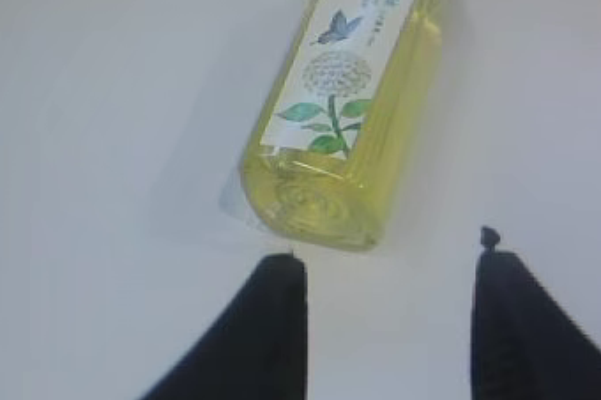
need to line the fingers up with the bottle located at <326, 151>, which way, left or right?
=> left
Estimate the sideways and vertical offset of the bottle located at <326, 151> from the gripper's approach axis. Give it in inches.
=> left by 0.9in, down by 2.9in
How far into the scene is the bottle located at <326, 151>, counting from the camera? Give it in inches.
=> 13.6in
